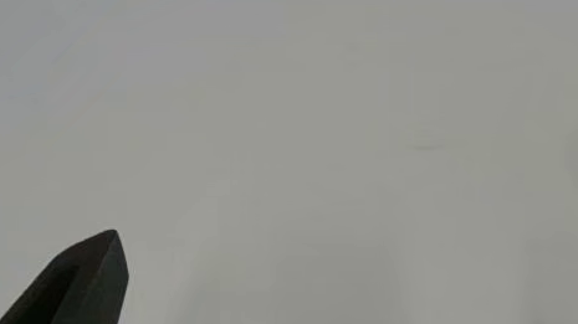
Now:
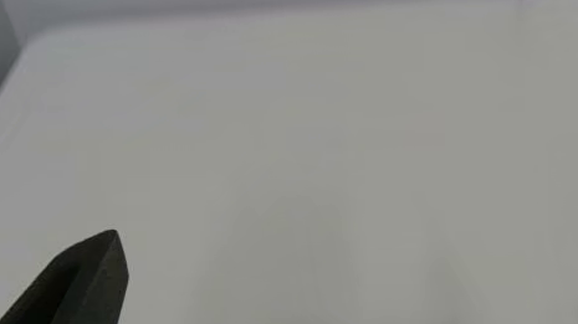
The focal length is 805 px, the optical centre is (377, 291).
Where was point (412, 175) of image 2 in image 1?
[425, 18]
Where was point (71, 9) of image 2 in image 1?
out of view
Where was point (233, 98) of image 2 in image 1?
out of view
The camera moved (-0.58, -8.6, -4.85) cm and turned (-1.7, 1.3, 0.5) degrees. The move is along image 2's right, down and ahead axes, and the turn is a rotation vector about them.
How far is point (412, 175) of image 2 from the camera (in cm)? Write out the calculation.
In image 1: (425, 18)
Lens distortion: small
Without the rotation = (425, 18) rotated by (1.7, -1.3, -0.5) degrees = (405, -9)
Parallax in y = -9 - 175 = -184 px
Pixels from centre = -9 - 291 = -300 px
Depth = (focal length * move down - pixels from centre * move ahead) / parallax = (805 * (-8.6) - (-300) * (-4.85)) / (-184) = (-6923 - 1455) / (-184) = -8378 / (-184) = 45.5 cm
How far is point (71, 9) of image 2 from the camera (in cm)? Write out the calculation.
In image 1: out of view, so can't triangulate
Estimated depth ~ 59.7 cm
